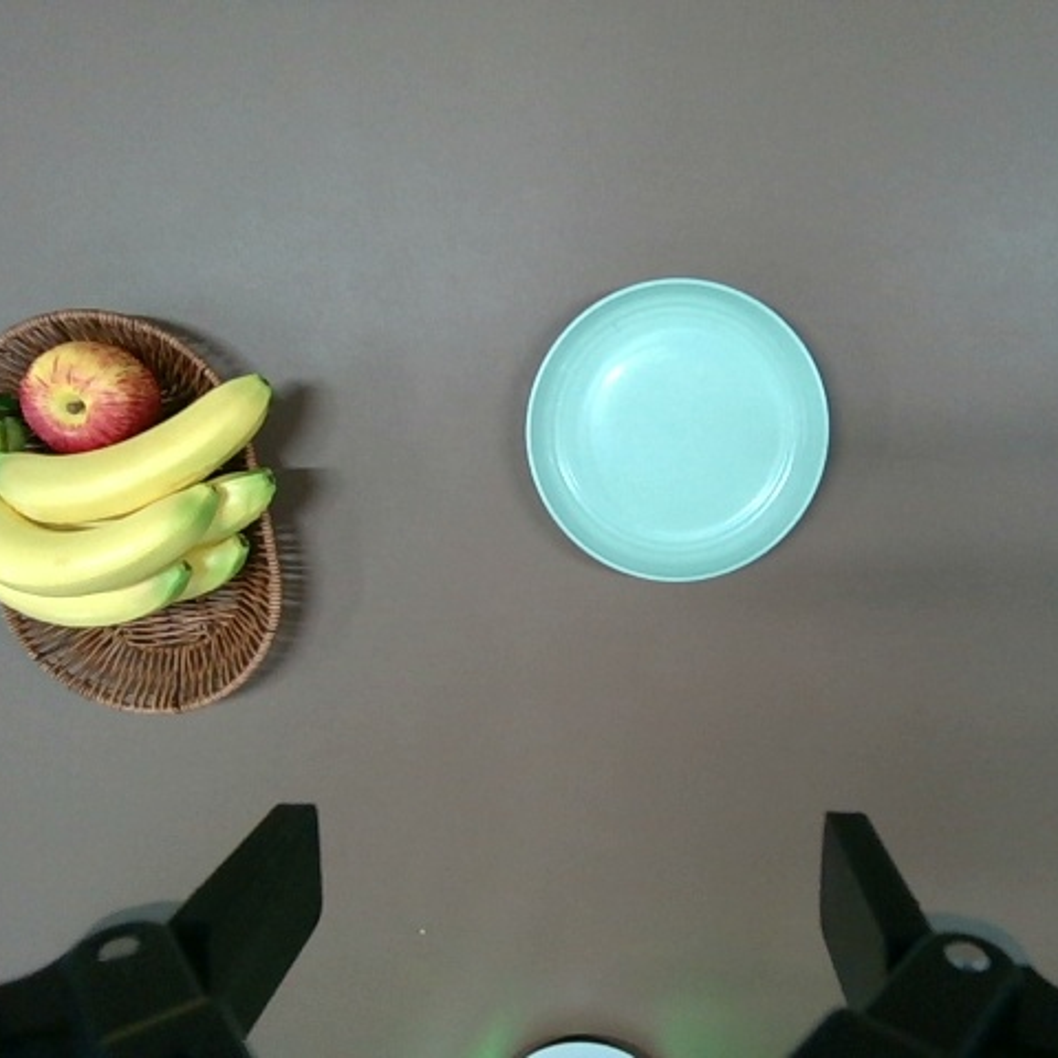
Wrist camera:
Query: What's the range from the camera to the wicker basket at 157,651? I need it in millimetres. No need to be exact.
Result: 620
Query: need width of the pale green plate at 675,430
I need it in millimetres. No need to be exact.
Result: 201
